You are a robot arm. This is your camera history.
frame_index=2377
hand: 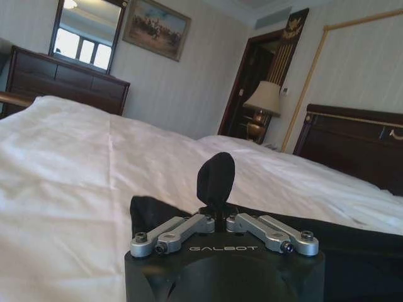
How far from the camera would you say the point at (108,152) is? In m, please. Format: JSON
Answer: {"estimate_m": 0.60}
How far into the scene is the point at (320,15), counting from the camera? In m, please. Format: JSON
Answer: {"estimate_m": 2.62}
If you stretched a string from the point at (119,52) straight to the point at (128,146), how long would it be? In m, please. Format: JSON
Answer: {"estimate_m": 2.93}
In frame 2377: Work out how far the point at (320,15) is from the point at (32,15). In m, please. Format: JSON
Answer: {"estimate_m": 3.17}
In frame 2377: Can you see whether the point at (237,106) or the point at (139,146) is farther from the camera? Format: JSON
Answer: {"estimate": "point at (237,106)"}
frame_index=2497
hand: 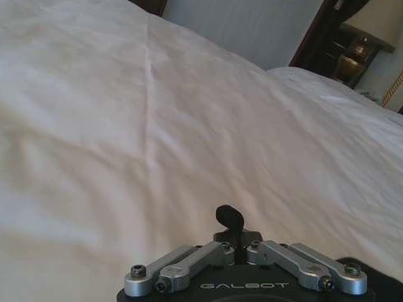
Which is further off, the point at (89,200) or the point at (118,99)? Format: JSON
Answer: {"estimate": "point at (118,99)"}
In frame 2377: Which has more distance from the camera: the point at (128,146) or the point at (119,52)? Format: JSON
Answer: {"estimate": "point at (119,52)"}
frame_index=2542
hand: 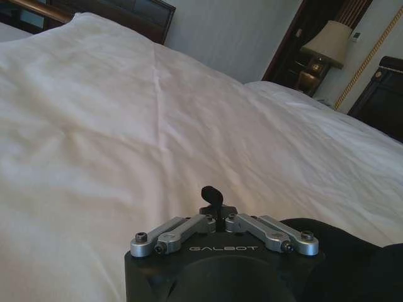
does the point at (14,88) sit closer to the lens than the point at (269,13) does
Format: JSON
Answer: {"estimate": true}
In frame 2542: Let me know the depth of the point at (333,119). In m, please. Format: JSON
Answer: {"estimate_m": 1.10}
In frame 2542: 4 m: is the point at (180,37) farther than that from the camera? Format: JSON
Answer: {"estimate": false}
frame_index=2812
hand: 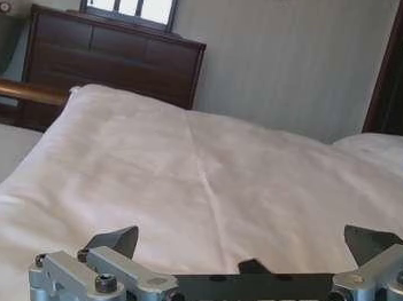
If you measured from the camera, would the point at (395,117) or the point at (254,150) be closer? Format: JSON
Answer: {"estimate": "point at (254,150)"}
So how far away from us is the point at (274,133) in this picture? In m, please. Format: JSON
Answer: {"estimate_m": 1.59}
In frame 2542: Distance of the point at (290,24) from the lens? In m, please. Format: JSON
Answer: {"estimate_m": 3.40}
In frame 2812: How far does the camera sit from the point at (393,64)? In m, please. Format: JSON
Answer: {"estimate_m": 3.66}
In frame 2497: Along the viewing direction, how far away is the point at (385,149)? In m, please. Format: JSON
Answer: {"estimate_m": 0.92}
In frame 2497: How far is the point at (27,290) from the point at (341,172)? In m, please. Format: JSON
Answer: {"estimate_m": 0.54}
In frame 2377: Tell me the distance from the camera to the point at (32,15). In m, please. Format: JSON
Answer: {"estimate_m": 2.78}
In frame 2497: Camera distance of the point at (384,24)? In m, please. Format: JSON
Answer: {"estimate_m": 2.15}
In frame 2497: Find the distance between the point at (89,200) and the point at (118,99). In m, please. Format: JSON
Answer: {"estimate_m": 0.18}
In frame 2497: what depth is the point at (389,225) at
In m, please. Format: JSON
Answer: {"estimate_m": 0.46}
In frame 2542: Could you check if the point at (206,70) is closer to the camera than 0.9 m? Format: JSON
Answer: {"estimate": false}
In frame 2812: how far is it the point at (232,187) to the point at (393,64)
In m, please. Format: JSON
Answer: {"estimate_m": 3.35}
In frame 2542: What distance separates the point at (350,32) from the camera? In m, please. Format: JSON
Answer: {"estimate_m": 2.21}
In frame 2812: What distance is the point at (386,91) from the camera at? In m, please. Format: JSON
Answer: {"estimate_m": 3.70}
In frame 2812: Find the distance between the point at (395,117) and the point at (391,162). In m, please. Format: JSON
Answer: {"estimate_m": 2.40}
